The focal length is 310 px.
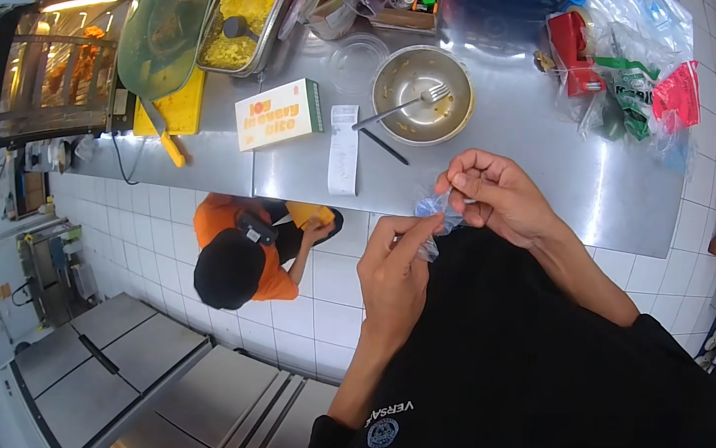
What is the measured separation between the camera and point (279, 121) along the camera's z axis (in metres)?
0.562

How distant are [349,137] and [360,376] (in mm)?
435

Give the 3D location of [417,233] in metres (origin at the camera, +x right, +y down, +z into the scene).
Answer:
(0.057, 0.009, 0.285)

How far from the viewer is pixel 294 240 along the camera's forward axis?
3.792 ft

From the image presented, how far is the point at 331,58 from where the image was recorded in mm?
566

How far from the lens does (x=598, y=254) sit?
114.1 cm

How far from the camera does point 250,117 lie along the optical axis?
1.906ft

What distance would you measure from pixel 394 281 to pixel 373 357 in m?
0.101

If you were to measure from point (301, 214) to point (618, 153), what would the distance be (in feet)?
3.379

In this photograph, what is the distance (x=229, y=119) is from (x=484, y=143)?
1.910 ft

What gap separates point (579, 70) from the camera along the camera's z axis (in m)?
0.369

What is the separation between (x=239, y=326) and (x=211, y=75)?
182.1 centimetres

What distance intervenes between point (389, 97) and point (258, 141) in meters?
0.275

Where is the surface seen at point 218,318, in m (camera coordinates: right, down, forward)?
(-1.066, 0.698, 2.042)

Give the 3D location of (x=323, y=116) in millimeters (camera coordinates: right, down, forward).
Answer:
(-74, -219, 596)

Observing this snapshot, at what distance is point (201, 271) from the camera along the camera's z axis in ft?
2.344

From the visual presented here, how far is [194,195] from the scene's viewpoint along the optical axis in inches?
78.17

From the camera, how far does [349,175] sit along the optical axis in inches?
23.31
